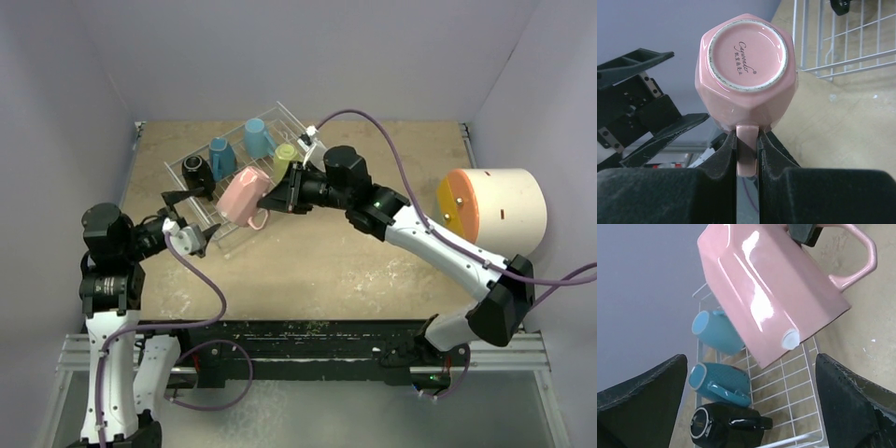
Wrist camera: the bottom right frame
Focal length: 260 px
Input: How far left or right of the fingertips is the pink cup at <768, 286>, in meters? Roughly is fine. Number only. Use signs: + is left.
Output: -0.01
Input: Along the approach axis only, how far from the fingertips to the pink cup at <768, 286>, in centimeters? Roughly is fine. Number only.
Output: 4
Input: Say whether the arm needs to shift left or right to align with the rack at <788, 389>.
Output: right
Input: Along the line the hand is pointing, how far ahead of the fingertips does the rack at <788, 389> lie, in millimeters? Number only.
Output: 159
